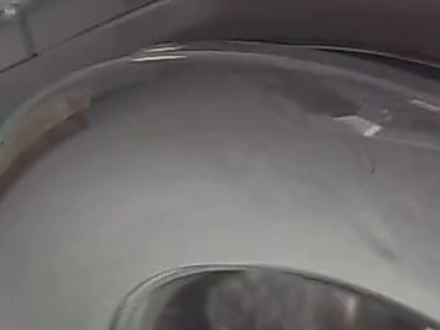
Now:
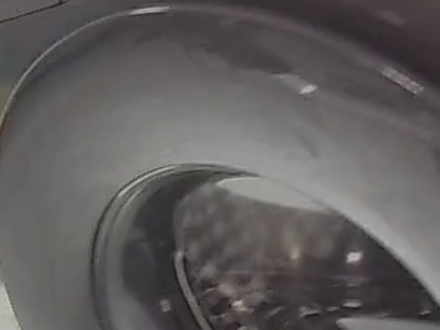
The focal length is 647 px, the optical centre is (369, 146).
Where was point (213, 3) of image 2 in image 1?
[233, 36]
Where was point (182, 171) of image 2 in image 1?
[210, 270]
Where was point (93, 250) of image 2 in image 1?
out of view
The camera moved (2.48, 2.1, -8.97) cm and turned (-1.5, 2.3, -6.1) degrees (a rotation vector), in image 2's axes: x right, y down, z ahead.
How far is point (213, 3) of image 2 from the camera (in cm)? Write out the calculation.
Match in image 1: (233, 36)
Lens distortion: small
With the camera's turn undone = (233, 36) rotated by (1.5, -2.3, 6.1) degrees = (219, 2)
Shift in x = 219 - 213 = 6 px, too small to triangulate
Depth by eye ≈ 30.4 cm
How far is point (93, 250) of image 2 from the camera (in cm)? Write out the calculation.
Match in image 1: out of view, so can't triangulate
Depth by eye ≈ 43.1 cm
